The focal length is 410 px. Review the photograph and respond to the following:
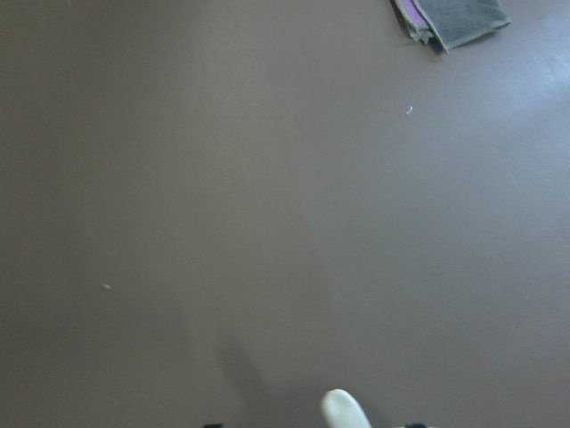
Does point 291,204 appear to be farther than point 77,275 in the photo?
Yes

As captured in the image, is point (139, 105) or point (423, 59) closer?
point (139, 105)

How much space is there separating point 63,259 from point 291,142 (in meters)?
0.171

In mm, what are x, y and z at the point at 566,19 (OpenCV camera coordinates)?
(339, -237, 494)

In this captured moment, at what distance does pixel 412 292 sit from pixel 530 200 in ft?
0.536

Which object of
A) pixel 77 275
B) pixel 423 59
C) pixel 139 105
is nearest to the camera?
pixel 77 275

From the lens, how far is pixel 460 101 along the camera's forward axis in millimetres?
386

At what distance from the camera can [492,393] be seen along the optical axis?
300 millimetres

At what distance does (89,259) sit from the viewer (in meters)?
0.240

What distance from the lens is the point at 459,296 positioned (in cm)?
31.7

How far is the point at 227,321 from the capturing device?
0.255m

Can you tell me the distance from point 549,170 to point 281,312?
305mm

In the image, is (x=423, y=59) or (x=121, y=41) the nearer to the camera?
(x=121, y=41)

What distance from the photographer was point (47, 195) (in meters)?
0.244

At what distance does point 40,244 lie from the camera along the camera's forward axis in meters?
0.234

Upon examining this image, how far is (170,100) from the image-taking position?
28.9cm

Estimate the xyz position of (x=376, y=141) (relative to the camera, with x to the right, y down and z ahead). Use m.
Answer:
(0.074, -0.061, 0.338)

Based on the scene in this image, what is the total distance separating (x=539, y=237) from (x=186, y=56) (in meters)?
0.332

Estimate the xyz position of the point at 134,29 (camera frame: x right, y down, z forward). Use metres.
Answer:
(-0.108, -0.133, 0.296)

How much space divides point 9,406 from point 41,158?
13.7 centimetres

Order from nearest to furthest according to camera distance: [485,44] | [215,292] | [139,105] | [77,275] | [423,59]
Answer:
[77,275] < [215,292] < [139,105] < [423,59] < [485,44]

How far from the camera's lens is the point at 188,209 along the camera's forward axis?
26.9cm

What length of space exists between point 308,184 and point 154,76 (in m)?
0.132
